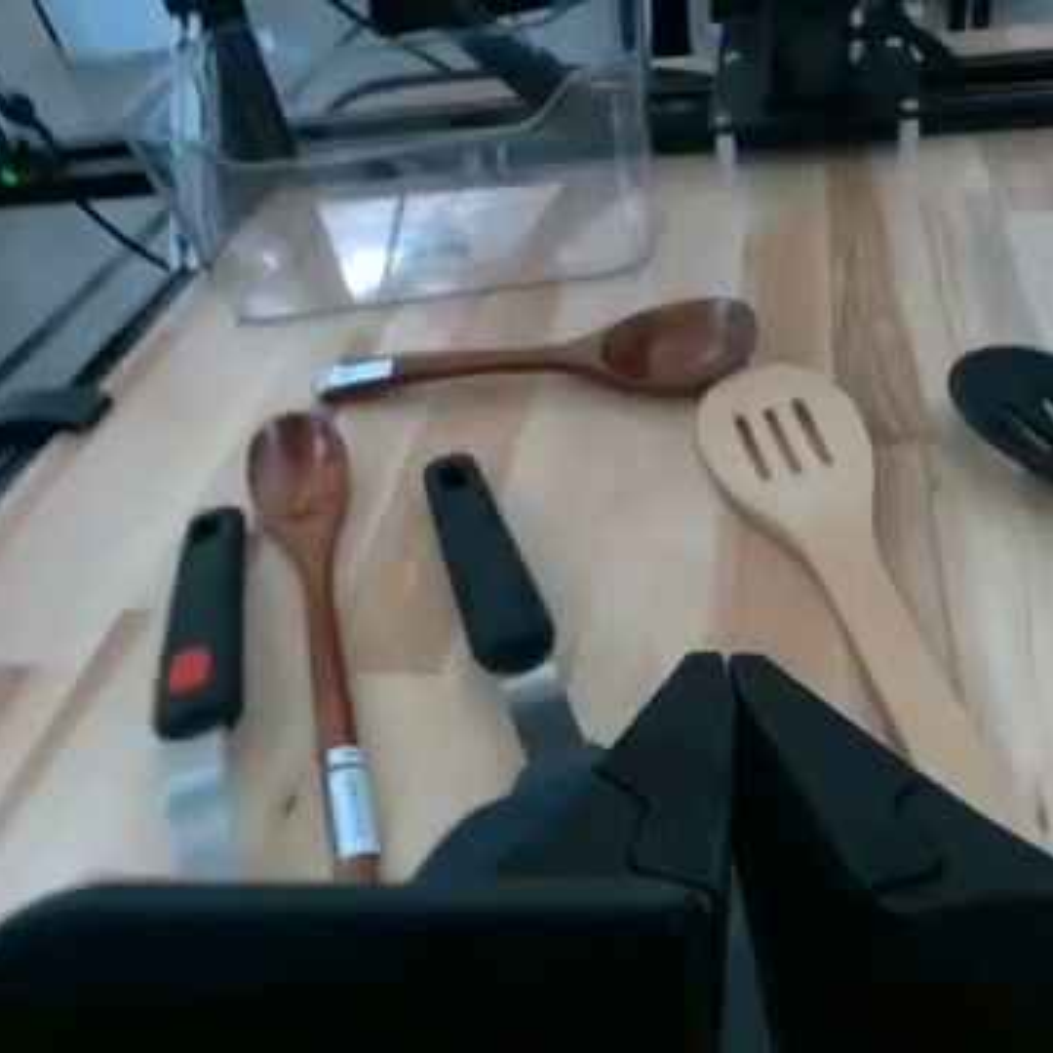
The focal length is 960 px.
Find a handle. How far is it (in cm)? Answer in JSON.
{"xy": [200, 671], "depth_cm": 29.2}
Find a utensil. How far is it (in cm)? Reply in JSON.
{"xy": [296, 451], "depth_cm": 38.9}
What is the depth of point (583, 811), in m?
0.067
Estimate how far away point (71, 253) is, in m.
2.665
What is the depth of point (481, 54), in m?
0.596
